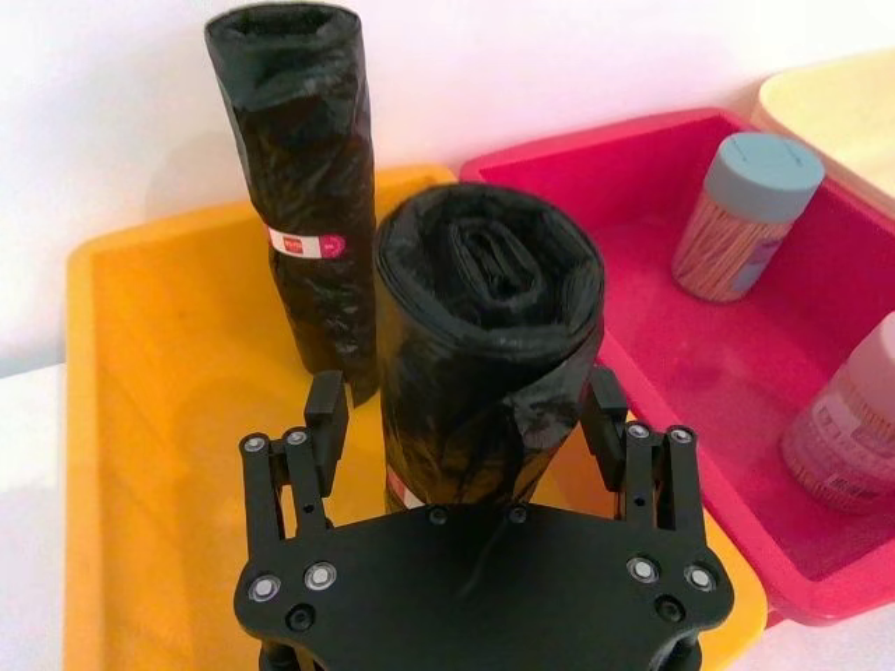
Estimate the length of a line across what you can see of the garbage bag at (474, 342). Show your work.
Real size ≈ 4.3 cm
Endpoints: (379, 344), (600, 340)
Size in pixels = √((600 - 379)² + (344 - 340)²) = 221 px
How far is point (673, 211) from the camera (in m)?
0.379
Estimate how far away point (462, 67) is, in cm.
27.1
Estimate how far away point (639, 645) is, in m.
0.091
